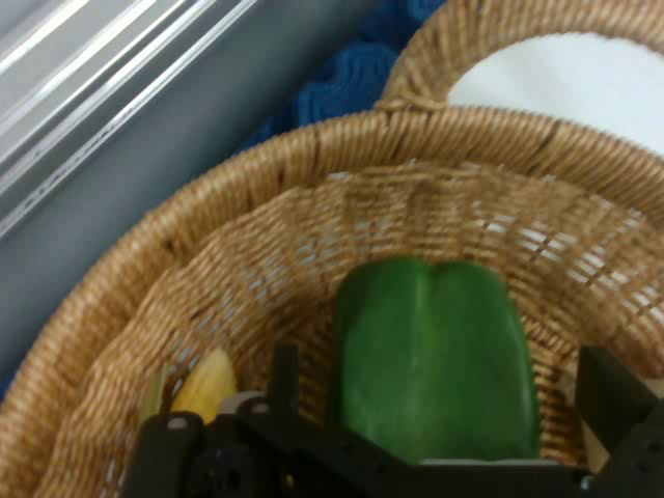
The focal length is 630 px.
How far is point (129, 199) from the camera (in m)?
0.446
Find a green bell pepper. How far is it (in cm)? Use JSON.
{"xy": [436, 357], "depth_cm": 18.6}
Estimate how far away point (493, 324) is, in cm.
19.0
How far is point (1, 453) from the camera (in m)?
0.169
